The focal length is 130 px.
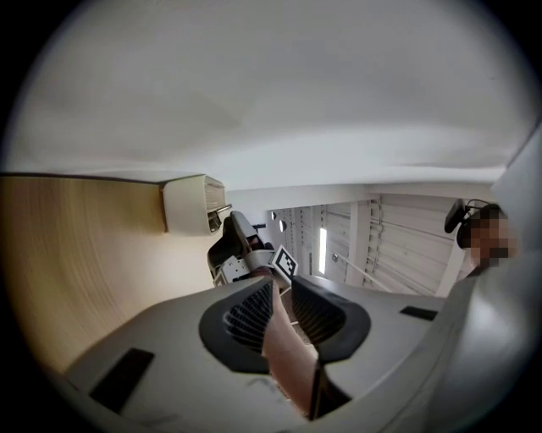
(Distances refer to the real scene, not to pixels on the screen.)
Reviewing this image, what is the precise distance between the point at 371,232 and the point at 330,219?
4.414 feet

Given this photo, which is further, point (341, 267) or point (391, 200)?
point (341, 267)

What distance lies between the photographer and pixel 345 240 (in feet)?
8.877

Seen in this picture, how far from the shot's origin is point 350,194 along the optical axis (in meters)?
1.504

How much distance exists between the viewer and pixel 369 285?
2.025m

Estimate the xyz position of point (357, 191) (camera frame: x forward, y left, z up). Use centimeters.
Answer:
(151.2, -110.2, 34.2)

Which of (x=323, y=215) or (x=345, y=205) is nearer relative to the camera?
(x=345, y=205)

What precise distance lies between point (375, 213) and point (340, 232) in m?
1.192

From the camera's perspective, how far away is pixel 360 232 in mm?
1955

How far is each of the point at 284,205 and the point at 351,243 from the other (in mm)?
1567

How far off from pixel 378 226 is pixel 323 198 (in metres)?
1.218

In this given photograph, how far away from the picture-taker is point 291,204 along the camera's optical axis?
1.429m

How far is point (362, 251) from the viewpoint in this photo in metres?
2.038

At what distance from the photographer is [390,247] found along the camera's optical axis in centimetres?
155.5

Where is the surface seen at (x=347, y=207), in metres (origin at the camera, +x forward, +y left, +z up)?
(2.519, -1.557, 0.205)

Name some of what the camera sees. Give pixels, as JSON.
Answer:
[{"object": "container", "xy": [191, 205]}]

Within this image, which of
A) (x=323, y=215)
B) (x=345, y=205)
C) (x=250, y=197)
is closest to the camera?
(x=250, y=197)

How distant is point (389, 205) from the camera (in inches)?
59.89
